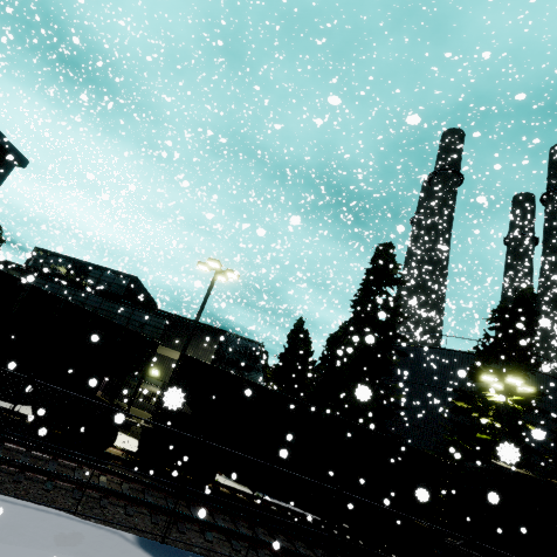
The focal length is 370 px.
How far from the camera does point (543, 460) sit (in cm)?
2669

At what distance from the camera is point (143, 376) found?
13.7 m

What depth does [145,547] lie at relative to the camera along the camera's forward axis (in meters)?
8.14

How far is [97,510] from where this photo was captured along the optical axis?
8.19m

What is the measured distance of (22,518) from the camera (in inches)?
255

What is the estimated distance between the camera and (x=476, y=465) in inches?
722

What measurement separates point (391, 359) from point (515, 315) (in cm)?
884

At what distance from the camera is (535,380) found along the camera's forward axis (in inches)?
1126

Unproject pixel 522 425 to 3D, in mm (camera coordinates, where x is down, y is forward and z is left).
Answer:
(7959, 22108, -13114)

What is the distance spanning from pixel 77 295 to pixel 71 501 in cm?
2112

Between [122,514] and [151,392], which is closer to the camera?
[122,514]

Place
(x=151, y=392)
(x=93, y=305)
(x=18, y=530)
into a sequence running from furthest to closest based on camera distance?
(x=93, y=305) > (x=151, y=392) > (x=18, y=530)

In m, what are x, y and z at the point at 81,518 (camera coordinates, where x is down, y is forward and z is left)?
(4.98, 7.62, 4.13)

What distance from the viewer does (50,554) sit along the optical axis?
17.9 feet

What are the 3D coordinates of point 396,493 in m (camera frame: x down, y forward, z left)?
(8.51, 15.75, -4.55)

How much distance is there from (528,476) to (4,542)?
60.4 feet

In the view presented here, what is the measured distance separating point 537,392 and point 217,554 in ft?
72.0

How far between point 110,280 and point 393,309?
2269 cm

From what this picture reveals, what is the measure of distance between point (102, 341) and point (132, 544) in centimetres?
694

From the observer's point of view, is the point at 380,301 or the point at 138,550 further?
the point at 380,301

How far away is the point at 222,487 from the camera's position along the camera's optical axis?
16382 mm

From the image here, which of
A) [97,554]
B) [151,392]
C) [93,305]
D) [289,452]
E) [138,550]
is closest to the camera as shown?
[97,554]

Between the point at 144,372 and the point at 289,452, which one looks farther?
the point at 289,452
